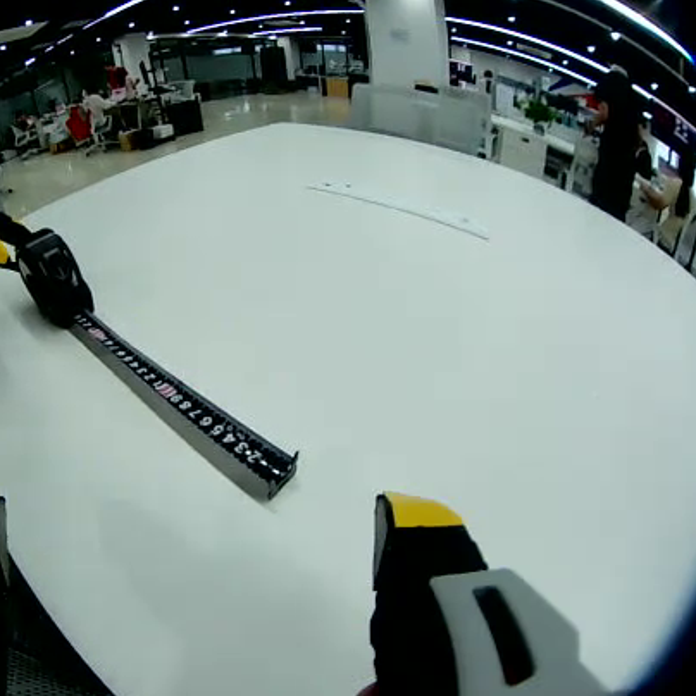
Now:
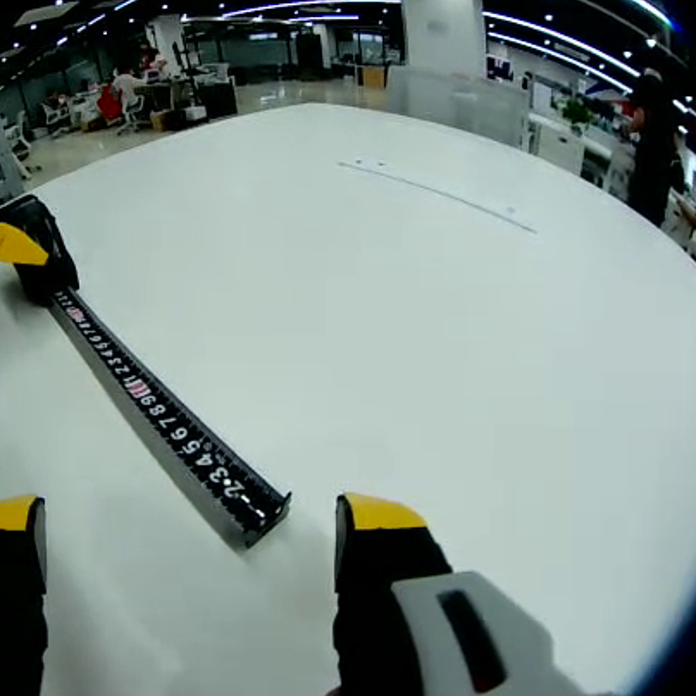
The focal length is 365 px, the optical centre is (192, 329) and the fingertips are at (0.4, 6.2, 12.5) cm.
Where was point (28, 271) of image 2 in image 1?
[49, 296]
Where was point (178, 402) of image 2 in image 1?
[201, 398]
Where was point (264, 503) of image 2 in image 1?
[278, 463]
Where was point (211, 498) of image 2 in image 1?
[238, 464]
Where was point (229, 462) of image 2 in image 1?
[248, 437]
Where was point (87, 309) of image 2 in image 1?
[107, 329]
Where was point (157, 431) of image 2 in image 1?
[189, 421]
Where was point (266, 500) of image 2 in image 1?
[279, 461]
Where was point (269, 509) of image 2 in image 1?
[282, 467]
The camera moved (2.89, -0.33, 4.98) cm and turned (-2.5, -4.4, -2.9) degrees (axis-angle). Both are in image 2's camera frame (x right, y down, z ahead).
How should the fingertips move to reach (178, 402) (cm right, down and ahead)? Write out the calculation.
Same point in image 1: (201, 398)
Lens distortion: small
Corrected for the turn = (201, 398) rotated by (2.5, 4.4, 2.9) degrees = (226, 383)
Shift in x = 226 − 178 = 48 px
Pixels from centre = 226 − 192 = 34 px
Depth = (focal length × move right − pixels from centre × move ahead) / shift = (365 × 2.89 − 34 × 4.98) / 48 = (1054.85 − 169.32) / 48 = 885.53 / 48 = 18.4 cm
Right of the camera = (x − centre x) × depth / focal length = (178 − 192) × 18.4 / 365 = -0.7 cm
Down from the camera = (y − centre y) × depth / focal length = (402 − 329) × 18.4 / 365 = 3.7 cm
Offset = (right, down, depth) − fingertips = (-0.7, 3.7, 18.4) − (0.4, 6.2, 12.5) = (-1.1, -2.5, 5.9) cm
If I closed now, would that point be between the fingertips? no
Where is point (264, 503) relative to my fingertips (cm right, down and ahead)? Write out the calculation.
Same point in image 1: (278, 463)
Lens distortion: too large to triangulate
Estimated depth ≈ 13.5 cm
Right of the camera ≈ 3.0 cm
Down from the camera ≈ 7.1 cm
Offset = (right, down, depth) − fingertips = (3.0, 7.1, 13.5) − (0.4, 6.2, 12.5) = (2.6, 0.9, 1.0) cm
If I closed now, would that point be between the fingertips? maybe
